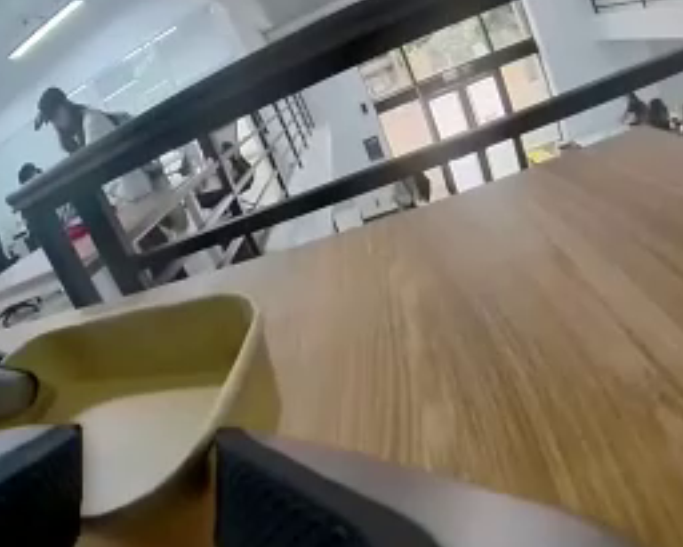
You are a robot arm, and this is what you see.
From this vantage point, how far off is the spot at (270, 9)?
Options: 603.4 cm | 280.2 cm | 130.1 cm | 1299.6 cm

603.4 cm

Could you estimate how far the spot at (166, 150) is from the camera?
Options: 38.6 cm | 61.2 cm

61.2 cm

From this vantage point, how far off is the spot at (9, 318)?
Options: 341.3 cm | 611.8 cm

341.3 cm

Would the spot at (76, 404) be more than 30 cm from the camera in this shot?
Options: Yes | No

No

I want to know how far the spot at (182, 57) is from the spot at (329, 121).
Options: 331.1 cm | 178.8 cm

331.1 cm

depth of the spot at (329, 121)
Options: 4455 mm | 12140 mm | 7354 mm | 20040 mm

7354 mm

